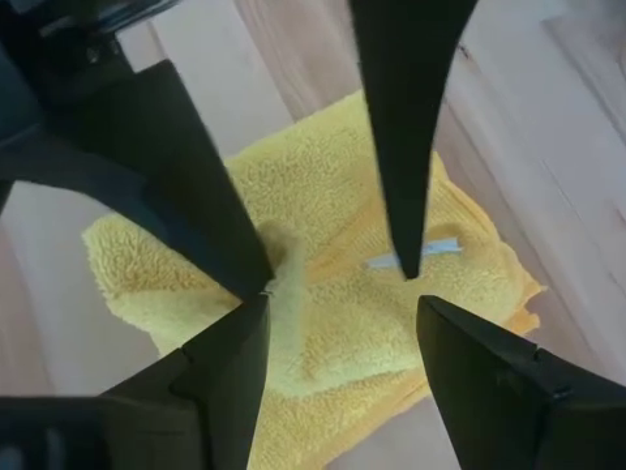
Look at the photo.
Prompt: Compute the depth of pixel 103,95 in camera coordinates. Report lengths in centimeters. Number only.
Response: 8.8

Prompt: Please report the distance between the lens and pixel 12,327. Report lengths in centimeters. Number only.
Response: 17.1

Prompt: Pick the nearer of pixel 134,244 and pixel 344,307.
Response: pixel 134,244

